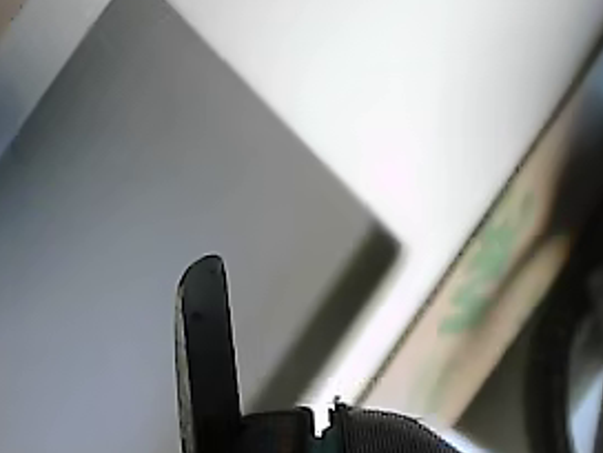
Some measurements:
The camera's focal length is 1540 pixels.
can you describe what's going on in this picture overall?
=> it's a blurry, tilted close-up with a big flat grey shape on the left sitting against a bright white surface. a dark gripper finger pokes up from the bottom, and on the right there's a tan strip with green markings next to some dark curved shapes.
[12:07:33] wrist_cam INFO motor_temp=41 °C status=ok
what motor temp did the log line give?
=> 41 °C
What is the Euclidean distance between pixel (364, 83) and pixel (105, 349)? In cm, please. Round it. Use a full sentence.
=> Taking depth into account, pixel (364, 83) and pixel (105, 349) are 4 cm apart.
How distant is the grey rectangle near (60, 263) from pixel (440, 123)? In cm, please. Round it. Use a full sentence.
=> The Euclidean distance from pixel (440, 123) to the grey rectangle near (60, 263) measures 6 cm.
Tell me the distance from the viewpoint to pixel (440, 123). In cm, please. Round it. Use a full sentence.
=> Along the camera's viewing axis, pixel (440, 123) is 19 cm out.
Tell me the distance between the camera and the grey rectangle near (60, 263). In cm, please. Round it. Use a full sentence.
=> The grey rectangle near (60, 263) sits 15 cm from the camera.
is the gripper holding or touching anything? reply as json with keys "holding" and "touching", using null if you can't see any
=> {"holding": null, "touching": null}
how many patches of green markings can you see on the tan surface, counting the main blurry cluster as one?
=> there's one main blurry cluster of green markings.
